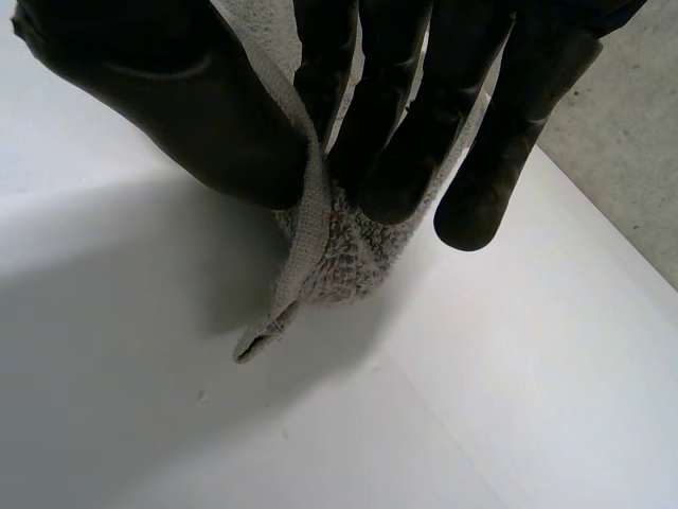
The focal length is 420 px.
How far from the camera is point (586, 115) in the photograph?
1.806 feet

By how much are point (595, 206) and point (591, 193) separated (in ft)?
0.06

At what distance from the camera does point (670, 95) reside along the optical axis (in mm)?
498

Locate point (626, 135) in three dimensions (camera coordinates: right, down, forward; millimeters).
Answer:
(375, -149, 532)

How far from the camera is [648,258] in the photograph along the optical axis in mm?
552

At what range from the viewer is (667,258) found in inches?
21.29

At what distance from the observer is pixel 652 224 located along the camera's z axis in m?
0.54

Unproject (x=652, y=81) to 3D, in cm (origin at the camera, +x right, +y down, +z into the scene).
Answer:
(38.6, -20.7, 50.3)

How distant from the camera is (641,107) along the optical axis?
516mm

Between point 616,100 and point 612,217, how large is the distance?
6.02 inches

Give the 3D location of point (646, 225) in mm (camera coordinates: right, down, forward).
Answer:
(411, -34, 545)

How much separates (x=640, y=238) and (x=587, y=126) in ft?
0.54

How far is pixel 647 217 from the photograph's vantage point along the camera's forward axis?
542mm

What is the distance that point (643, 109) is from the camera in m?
0.52

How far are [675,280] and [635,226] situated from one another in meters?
0.09

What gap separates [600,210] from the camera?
569 mm
